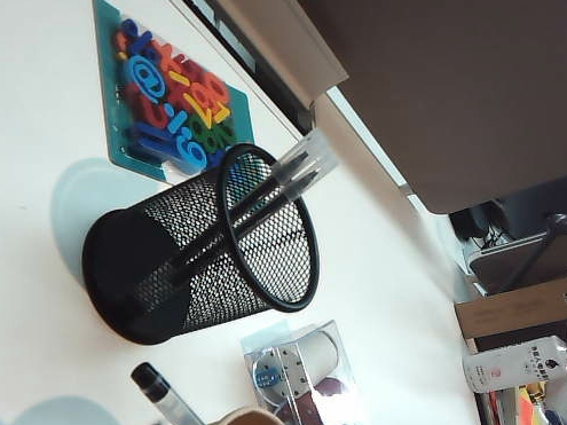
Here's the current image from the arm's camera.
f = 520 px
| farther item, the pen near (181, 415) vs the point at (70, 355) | the point at (70, 355) |
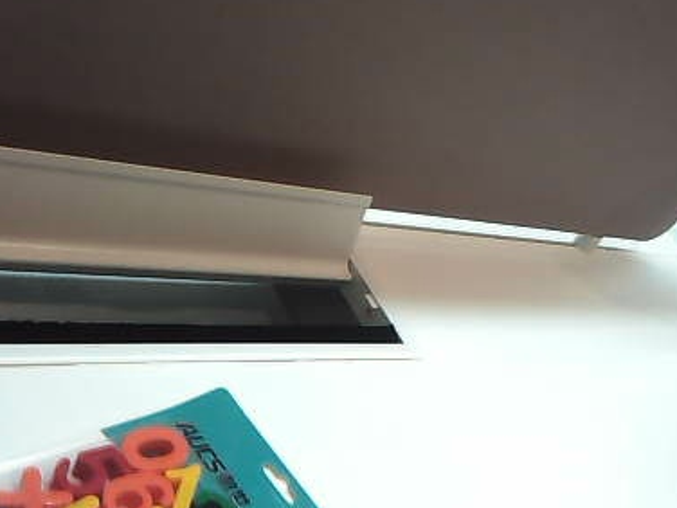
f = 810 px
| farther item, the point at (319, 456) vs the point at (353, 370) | the point at (353, 370) |
